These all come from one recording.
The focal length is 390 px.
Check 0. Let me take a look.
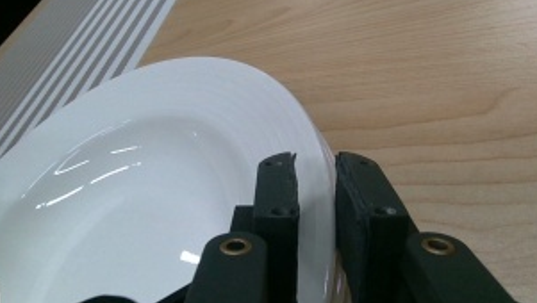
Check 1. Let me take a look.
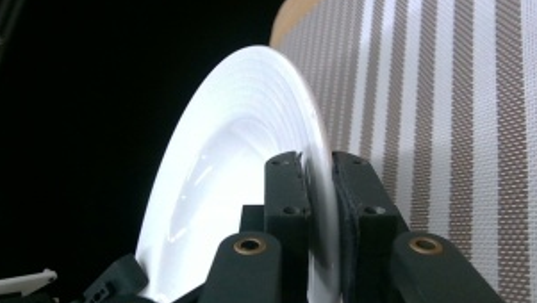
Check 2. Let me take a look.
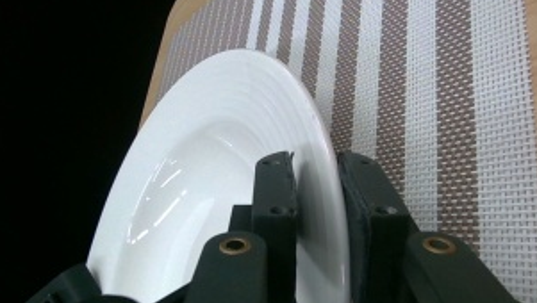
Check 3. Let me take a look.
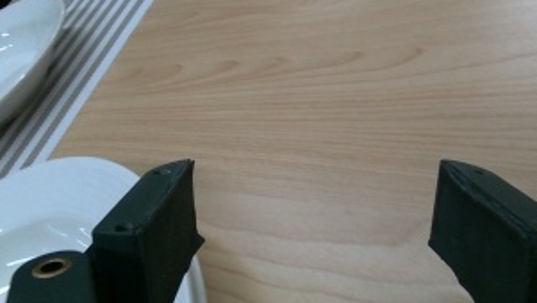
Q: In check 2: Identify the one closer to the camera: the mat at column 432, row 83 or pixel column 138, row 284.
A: the mat at column 432, row 83
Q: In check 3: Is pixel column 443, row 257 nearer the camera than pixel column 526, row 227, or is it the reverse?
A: pixel column 526, row 227
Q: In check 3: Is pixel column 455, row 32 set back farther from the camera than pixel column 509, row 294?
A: yes
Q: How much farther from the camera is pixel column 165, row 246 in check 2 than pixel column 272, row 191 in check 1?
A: 13 cm
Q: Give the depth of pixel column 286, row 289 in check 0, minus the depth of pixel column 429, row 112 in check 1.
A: -12 cm
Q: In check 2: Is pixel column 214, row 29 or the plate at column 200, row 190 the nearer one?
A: the plate at column 200, row 190
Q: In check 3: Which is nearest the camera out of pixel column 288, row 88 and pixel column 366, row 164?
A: pixel column 366, row 164
